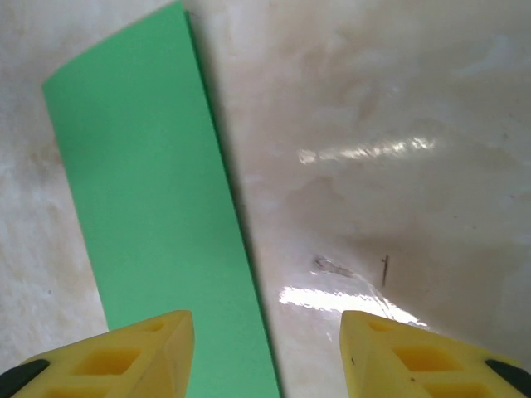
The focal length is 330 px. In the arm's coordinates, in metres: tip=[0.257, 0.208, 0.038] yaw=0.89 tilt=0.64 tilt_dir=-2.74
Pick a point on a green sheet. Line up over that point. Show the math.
Green sheet: pixel (128, 107)
Spot straight below the gripper: (311, 289)
Error right in the picture ≈ -0.093 m
Error up in the picture ≈ 0.069 m
Picture right, in the arm's axes = (cos(yaw), sin(yaw)) = (cos(0.89), sin(0.89)) = (0.629, 0.777)
Picture up, in the arm's axes = (-sin(yaw), cos(yaw)) = (-0.777, 0.629)
Move = error right · picture right + error up · picture up = -0.093 · (0.629, 0.777) + 0.069 · (-0.777, 0.629) = (-0.112, -0.029) m
Goal = tip + move = (0.257, 0.208) + (-0.112, -0.029) = (0.145, 0.179) m
Distance to move = √((-0.112)² + (-0.029)²) = 0.116 m
Lined up before moving (within 0.02 m)? 0.116 ≥ 0.02, so no
